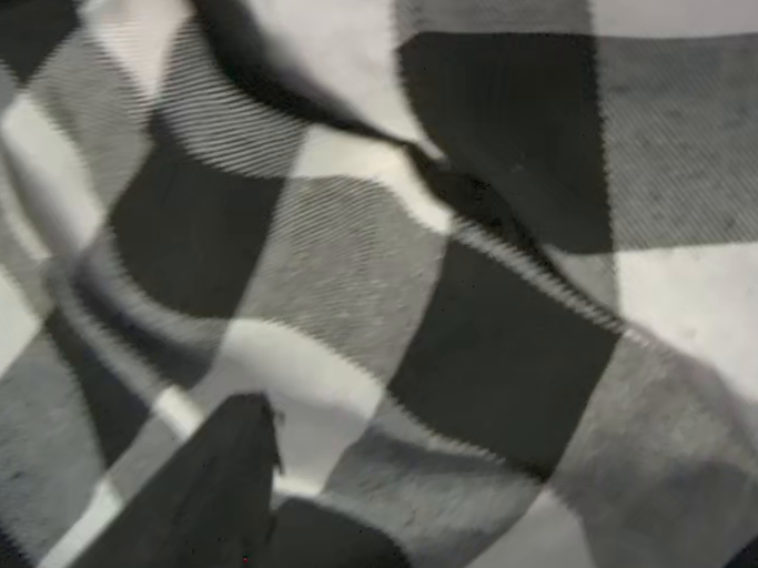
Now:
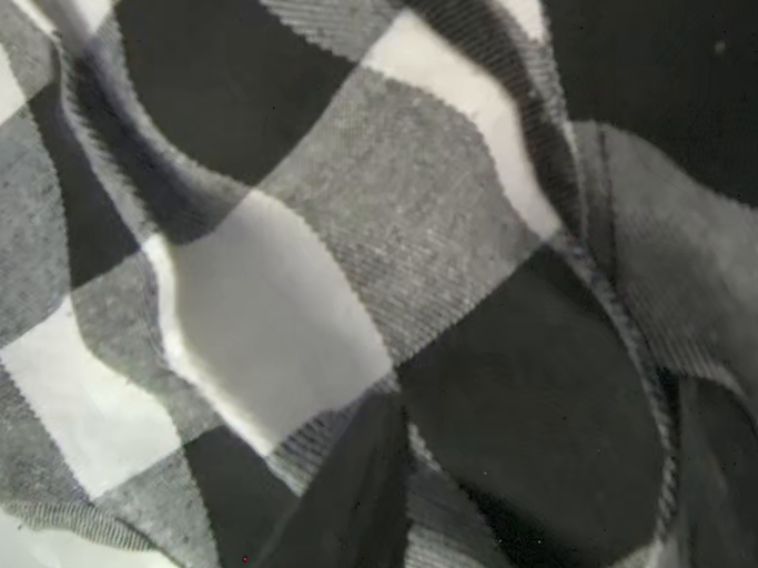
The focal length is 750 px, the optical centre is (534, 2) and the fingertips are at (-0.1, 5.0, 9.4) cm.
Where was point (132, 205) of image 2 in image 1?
[143, 374]
